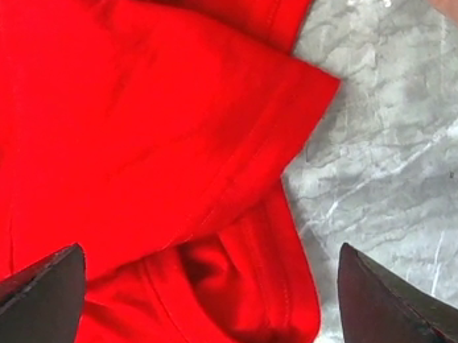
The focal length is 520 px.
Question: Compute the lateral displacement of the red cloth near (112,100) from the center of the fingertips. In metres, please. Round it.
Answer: left 0.04

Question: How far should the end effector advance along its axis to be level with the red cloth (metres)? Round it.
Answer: 0.07

